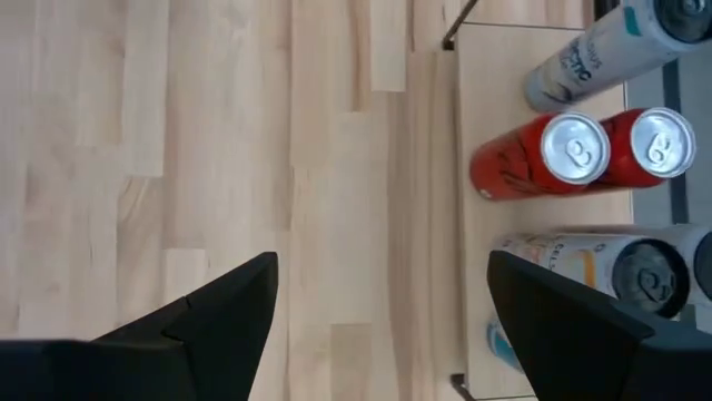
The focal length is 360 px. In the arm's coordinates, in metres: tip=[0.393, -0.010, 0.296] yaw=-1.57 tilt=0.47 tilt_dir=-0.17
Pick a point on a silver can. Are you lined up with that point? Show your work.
Silver can: at (626, 265)
Going straight down, the gripper lands at: (340, 247)
Gap right in the picture ≈ 0.177 m
Gap up in the picture ≈ -0.009 m
Picture right, in the arm's axes = (cos(yaw), sin(yaw)) = (cos(-1.57), sin(-1.57)) = (0.001, -1.000)
Picture up, in the arm's axes = (-sin(yaw), cos(yaw)) = (1.000, 0.001)
Move = gap right × picture right + gap up × picture up = 0.177 × (0.001, -1.000) + (-0.009) × (1.000, 0.001) = (-0.009, -0.177) m
Goal = tip + move = (0.393, -0.010) + (-0.009, -0.177) = (0.384, -0.187) m
Length of the move = √((-0.009)² + (-0.177)²) = 0.177 m
Lined up (within 0.02 m)? 0.177 ≥ 0.02, so no
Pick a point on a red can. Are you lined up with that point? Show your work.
Red can: at (651, 134)
Going straight down, the gripper lands at: (340, 247)
Gap right in the picture ≈ 0.232 m
Gap up in the picture ≈ 0.089 m
Picture right, in the arm's axes = (cos(yaw), sin(yaw)) = (cos(-1.57), sin(-1.57)) = (0.001, -1.000)
Picture up, in the arm's axes = (-sin(yaw), cos(yaw)) = (1.000, 0.001)
Move = gap right × picture right + gap up × picture up = 0.232 × (0.001, -1.000) + 0.089 × (1.000, 0.001) = (0.089, -0.232) m
Goal = tip + move = (0.393, -0.010) + (0.089, -0.232) = (0.482, -0.242) m
Length of the move = √(0.089² + (-0.232)²) = 0.248 m
Lined up (within 0.02 m)? 0.248 ≥ 0.02, so no
